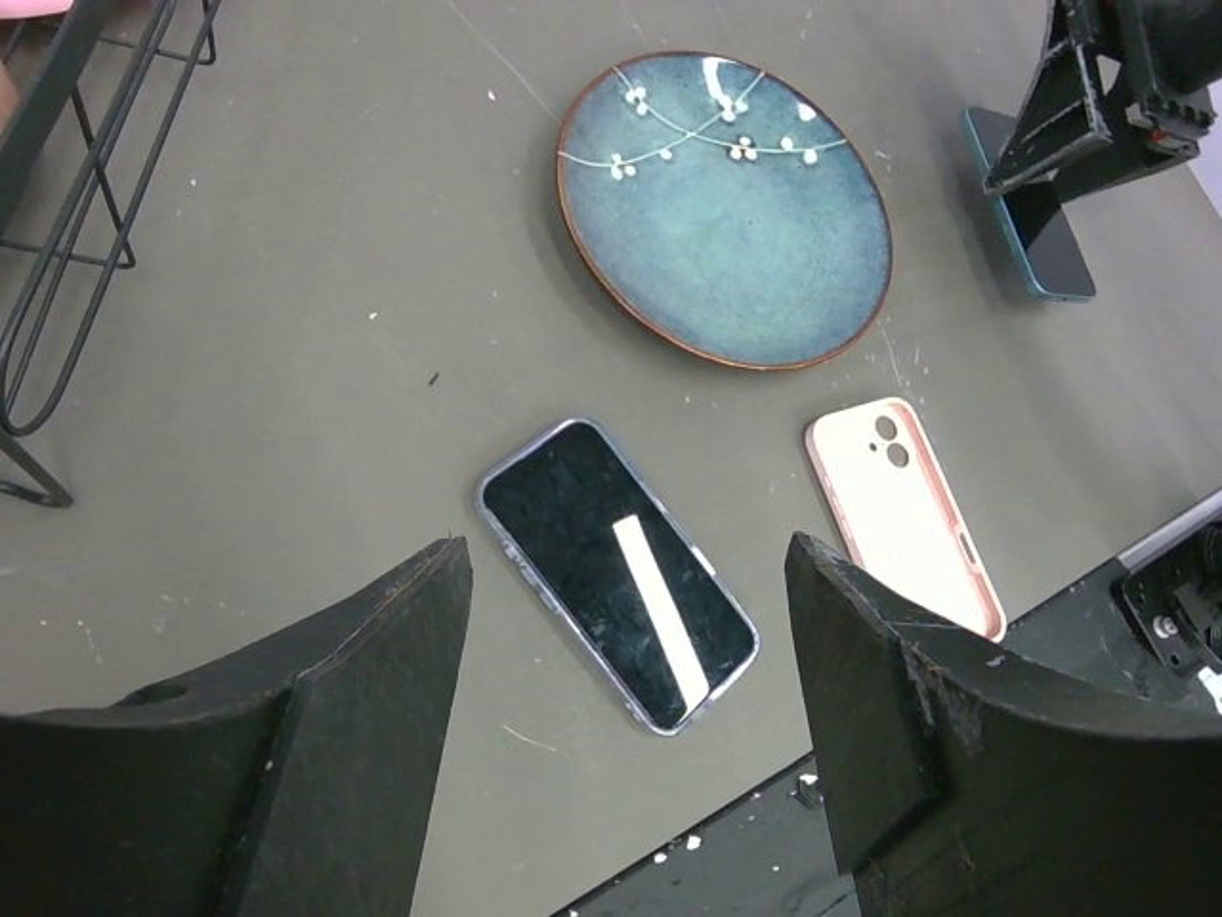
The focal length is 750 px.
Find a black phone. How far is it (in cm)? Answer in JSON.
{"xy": [629, 595], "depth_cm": 35.5}
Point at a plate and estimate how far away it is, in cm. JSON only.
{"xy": [736, 230], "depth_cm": 44.3}
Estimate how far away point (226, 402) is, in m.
0.331
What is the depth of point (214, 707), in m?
0.067
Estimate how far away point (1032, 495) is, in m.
0.467
